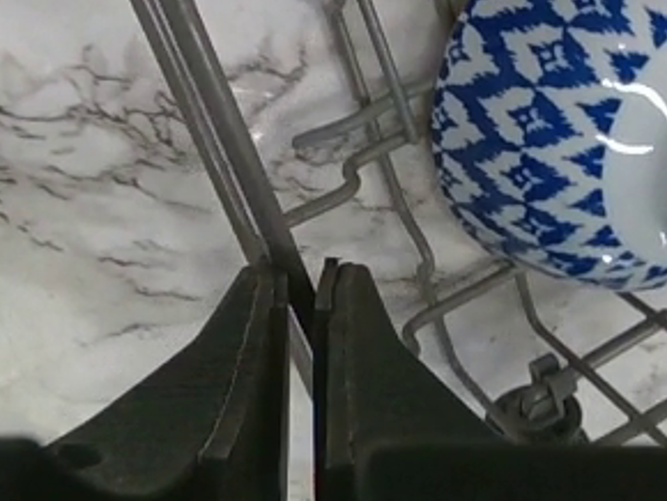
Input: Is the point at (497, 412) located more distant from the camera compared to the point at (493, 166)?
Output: yes
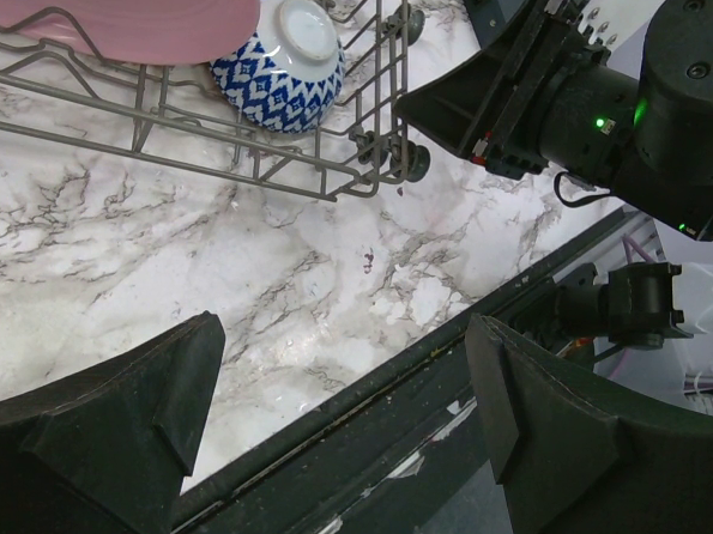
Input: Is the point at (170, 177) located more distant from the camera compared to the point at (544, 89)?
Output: yes
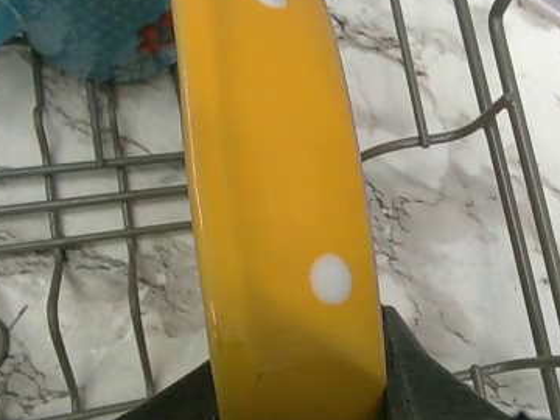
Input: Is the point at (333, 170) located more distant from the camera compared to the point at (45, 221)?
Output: no
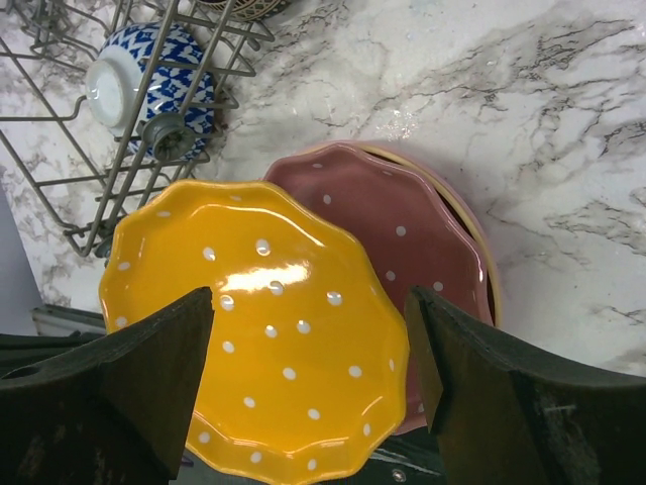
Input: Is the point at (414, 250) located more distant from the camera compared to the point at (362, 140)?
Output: no
